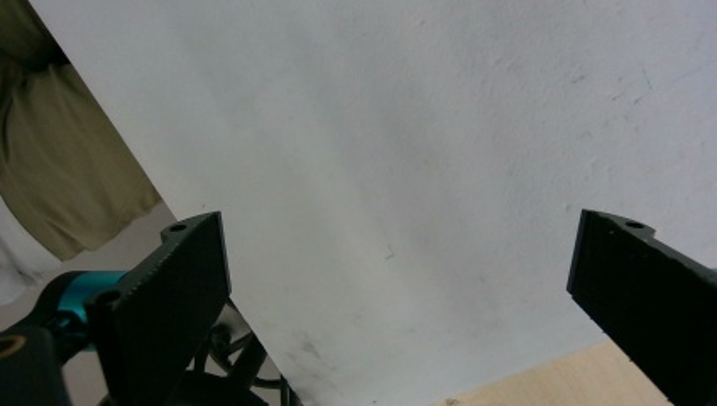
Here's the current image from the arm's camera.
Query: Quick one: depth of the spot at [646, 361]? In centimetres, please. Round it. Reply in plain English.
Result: 7cm or so.
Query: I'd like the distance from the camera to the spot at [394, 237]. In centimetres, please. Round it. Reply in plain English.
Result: 21cm or so.
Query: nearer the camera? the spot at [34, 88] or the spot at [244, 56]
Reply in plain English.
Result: The spot at [244, 56] is nearer.
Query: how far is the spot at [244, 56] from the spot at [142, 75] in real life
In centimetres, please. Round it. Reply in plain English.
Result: They're about 6cm apart.
